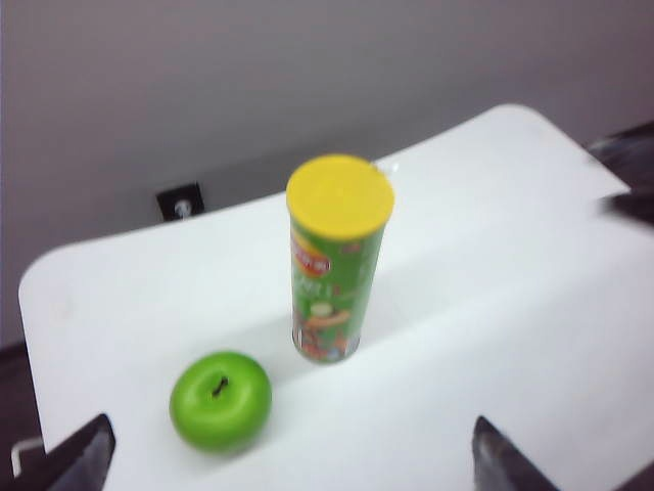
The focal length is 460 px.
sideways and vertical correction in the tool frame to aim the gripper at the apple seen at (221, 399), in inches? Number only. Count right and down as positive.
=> (-3.1, +7.6)
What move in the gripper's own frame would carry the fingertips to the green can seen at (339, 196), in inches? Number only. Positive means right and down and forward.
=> (+0.4, +1.5, +8.3)
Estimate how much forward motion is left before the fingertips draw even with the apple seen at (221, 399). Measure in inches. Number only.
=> 7.4
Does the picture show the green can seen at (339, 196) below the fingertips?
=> nope
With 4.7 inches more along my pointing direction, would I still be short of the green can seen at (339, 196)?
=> yep
